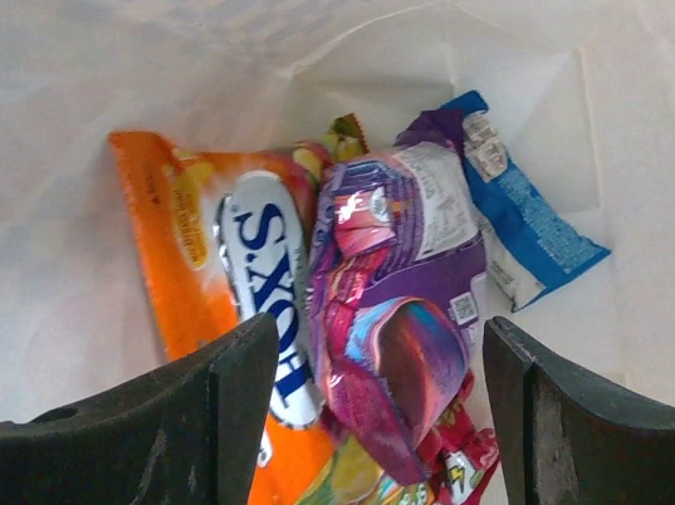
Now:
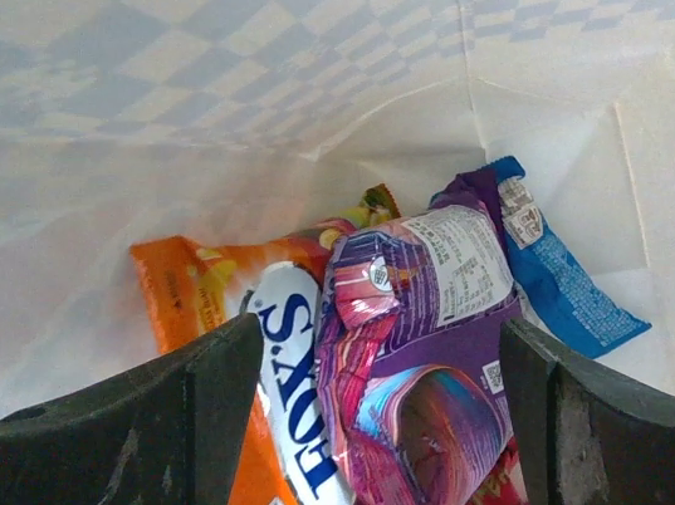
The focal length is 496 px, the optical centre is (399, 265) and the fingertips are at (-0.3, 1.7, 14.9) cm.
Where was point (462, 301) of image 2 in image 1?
[441, 237]
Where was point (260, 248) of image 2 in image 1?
[236, 155]
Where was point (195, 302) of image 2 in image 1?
[171, 202]
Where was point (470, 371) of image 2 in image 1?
[440, 303]
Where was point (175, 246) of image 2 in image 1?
[153, 141]
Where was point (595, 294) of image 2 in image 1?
[557, 223]
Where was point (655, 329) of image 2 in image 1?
[611, 258]
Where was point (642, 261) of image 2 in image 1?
[597, 201]
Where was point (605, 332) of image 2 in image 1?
[568, 258]
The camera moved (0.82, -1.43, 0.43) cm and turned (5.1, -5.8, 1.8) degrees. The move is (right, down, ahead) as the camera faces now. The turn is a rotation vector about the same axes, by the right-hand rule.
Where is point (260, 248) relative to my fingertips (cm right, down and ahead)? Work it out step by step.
Match in image 1: (236, 155)
Lens distortion: small
Without the rotation = (236, 155) rotated by (-5.1, 5.8, -1.8) degrees = (289, 207)
Parallax in y = 207 - 248 = -41 px
Pixels from centre = 207 - 265 = -58 px
Depth = (focal length × move down - pixels from centre × move ahead) / parallax = (496 × (-1.43) - (-58) × 0.43) / (-41) = (-709.28 - (-24.94)) / (-41) = -684.34 / (-41) = 16.7 cm
Right of the camera = (x - centre x) × depth / focal length = (260 - 399) × 16.7 / 496 = -4.7 cm
Down from the camera = (y - centre y) × depth / focal length = (248 - 265) × 16.7 / 496 = -0.6 cm
From the fingertips = (right, down, depth) - fingertips = (-4.7, -0.6, 16.7) - (-0.3, 1.7, 14.9) = (-4.4, -2.3, 1.8) cm
Between the fingers? no
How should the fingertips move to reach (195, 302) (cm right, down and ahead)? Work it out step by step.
Match in image 1: (171, 202)
Lens distortion: small
Without the rotation = (171, 202) rotated by (-5.1, 5.8, -1.8) degrees = (229, 254)
Parallax in y = 254 - 302 = -48 px
Pixels from centre = 254 - 265 = -11 px
Depth = (focal length × move down - pixels from centre × move ahead) / parallax = (496 × (-1.43) - (-11) × 0.43) / (-48) = (-709.28 - (-4.73)) / (-48) = -704.55 / (-48) = 14.7 cm
Right of the camera = (x - centre x) × depth / focal length = (195 - 399) × 14.7 / 496 = -6.0 cm
Down from the camera = (y - centre y) × depth / focal length = (302 - 265) × 14.7 / 496 = 1.1 cm
From the fingertips = (right, down, depth) - fingertips = (-6.0, 1.1, 14.7) - (-0.3, 1.7, 14.9) = (-5.7, -0.6, -0.2) cm
Between the fingers? no
